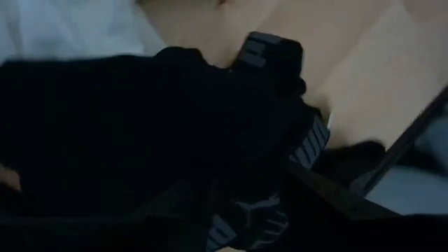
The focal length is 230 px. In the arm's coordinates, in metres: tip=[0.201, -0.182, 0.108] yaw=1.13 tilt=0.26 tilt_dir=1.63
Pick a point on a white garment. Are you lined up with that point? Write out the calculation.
White garment: at (53, 29)
Where the gripper would land: (236, 155)
Gap right in the image ≈ -0.097 m
Gap up in the image ≈ 0.069 m
Image right, in the arm's axes = (cos(yaw), sin(yaw)) = (cos(1.13), sin(1.13)) = (0.427, 0.904)
Image up, in the arm's axes = (-sin(yaw), cos(yaw)) = (-0.904, 0.427)
Move = gap right * image right + gap up * image up = -0.097 * (0.427, 0.904) + 0.069 * (-0.904, 0.427) = (-0.104, -0.058) m
Target = tip + move = (0.201, -0.182) + (-0.104, -0.058) = (0.097, -0.240) m
Length of the move = sqrt((-0.104)^2 + (-0.058)^2) = 0.119 m
Lined up (within 0.02 m)? 0.119 >= 0.02, so no
